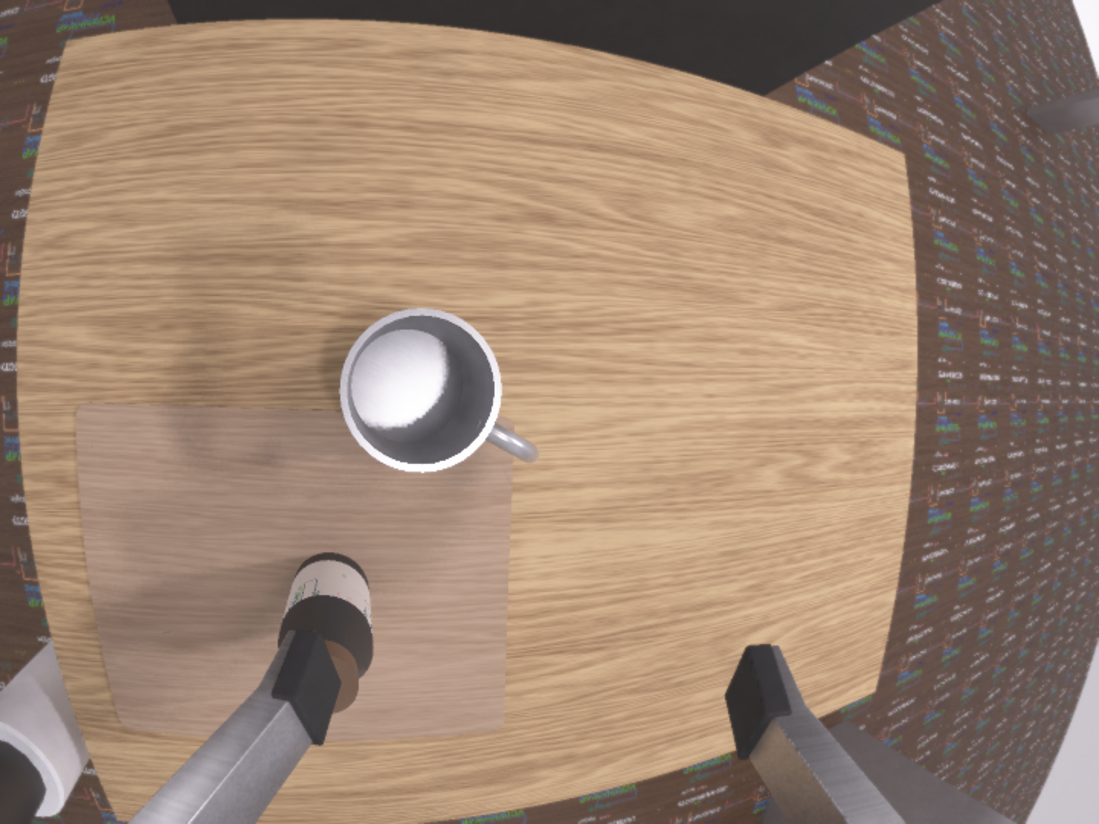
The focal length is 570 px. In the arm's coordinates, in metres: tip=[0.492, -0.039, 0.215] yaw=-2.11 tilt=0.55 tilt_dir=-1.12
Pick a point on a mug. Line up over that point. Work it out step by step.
Mug: at (425, 392)
Where the gripper would land: (427, 496)
Error right in the picture ≈ -0.002 m
Error up in the picture ≈ 0.060 m
Picture right, in the arm's axes = (cos(yaw), sin(yaw)) = (cos(-2.11), sin(-2.11)) = (-0.513, -0.858)
Picture up, in the arm's axes = (-sin(yaw), cos(yaw)) = (0.858, -0.513)
Move = error right · picture right + error up · picture up = -0.002 · (-0.513, -0.858) + 0.060 · (0.858, -0.513) = (0.053, -0.029) m
New position = tip + move = (0.492, -0.039) + (0.053, -0.029) = (0.545, -0.068) m
Distance to move = √(0.053² + (-0.029)²) = 0.060 m
Already lined up (within 0.02 m)? 0.060 ≥ 0.02, so no
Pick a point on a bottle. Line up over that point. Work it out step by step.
Bottle: at (335, 614)
Where the gripper would land: (427, 496)
Error right in the picture ≈ -0.053 m
Error up in the picture ≈ -0.036 m
Picture right, in the arm's axes = (cos(yaw), sin(yaw)) = (cos(-2.11), sin(-2.11)) = (-0.513, -0.858)
Picture up, in the arm's axes = (-sin(yaw), cos(yaw)) = (0.858, -0.513)
Move = error right · picture right + error up · picture up = -0.053 · (-0.513, -0.858) + (-0.036) · (0.858, -0.513) = (-0.004, 0.064) m
New position = tip + move = (0.492, -0.039) + (-0.004, 0.064) = (0.488, 0.025) m
Distance to move = √((-0.004)² + 0.064²) = 0.064 m
Already lined up (within 0.02 m)? 0.064 ≥ 0.02, so no
